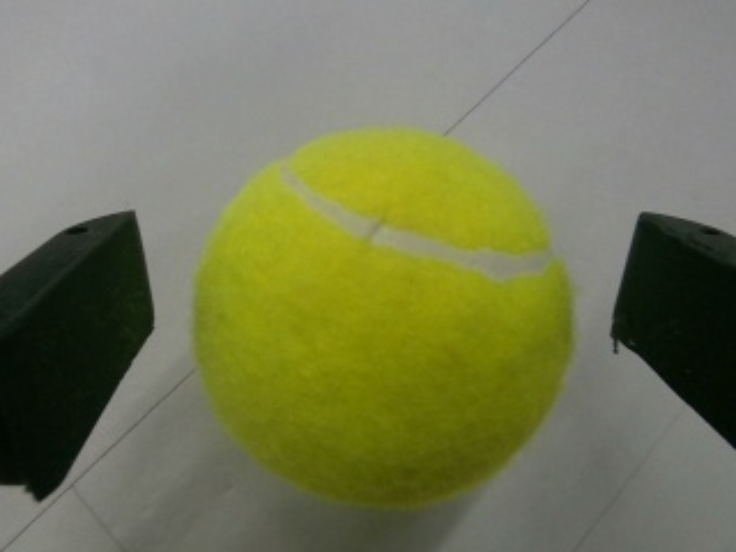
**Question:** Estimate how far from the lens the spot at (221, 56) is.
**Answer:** 142 millimetres

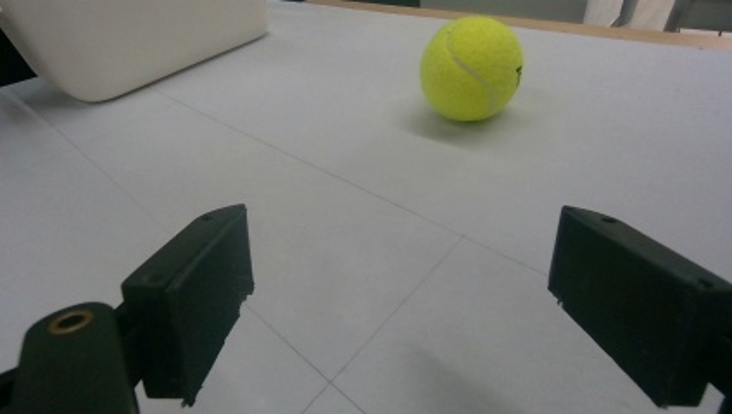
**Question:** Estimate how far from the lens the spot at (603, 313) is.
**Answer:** 82 millimetres

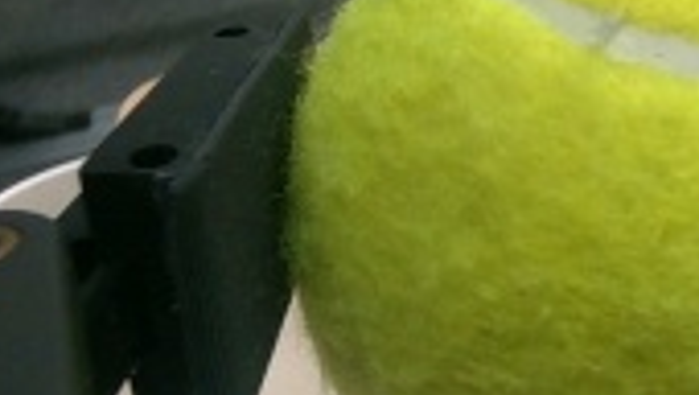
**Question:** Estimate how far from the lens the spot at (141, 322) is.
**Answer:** 83 millimetres

